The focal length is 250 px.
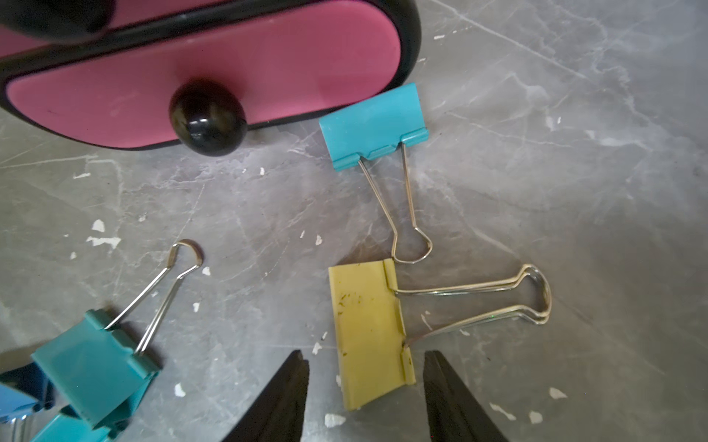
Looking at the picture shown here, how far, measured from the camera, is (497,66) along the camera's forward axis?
0.139 meters

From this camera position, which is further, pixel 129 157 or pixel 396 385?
pixel 129 157

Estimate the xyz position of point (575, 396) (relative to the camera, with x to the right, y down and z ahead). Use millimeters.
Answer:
(90, 68, 104)

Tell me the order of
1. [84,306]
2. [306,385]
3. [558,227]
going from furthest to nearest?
[84,306] → [558,227] → [306,385]

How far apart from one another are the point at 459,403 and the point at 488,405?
0.185 feet

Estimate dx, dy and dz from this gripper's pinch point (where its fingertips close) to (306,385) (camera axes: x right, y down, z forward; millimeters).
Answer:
(-22, 10, 3)

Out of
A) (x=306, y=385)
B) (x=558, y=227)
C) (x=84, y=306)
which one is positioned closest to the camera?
(x=306, y=385)

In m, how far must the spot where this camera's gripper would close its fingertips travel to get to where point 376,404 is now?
0.033

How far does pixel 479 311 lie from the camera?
11.5 centimetres

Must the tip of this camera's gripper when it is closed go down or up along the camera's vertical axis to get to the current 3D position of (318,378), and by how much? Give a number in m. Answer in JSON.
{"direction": "down", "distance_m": 0.019}

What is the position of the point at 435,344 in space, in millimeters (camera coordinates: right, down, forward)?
(34, 53, 115)

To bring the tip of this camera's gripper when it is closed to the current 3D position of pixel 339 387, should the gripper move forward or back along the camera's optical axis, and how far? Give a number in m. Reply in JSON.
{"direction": "forward", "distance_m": 0.021}

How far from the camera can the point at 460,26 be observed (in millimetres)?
148

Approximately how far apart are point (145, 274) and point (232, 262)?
0.176ft

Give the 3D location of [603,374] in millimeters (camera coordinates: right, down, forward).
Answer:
(102, 60, 104)

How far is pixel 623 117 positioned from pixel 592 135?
0.018 m

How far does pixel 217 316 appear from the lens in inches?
5.16

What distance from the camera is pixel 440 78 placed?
0.143 meters

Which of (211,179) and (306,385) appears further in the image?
(211,179)

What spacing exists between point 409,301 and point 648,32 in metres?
0.184

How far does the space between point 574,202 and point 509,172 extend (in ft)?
0.105

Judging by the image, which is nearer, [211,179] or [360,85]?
[360,85]

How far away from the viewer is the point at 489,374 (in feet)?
0.360

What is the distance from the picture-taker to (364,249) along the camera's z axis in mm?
128

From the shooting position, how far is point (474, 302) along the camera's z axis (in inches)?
4.58

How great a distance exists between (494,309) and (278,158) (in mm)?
135

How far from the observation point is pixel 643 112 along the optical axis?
12.4 centimetres
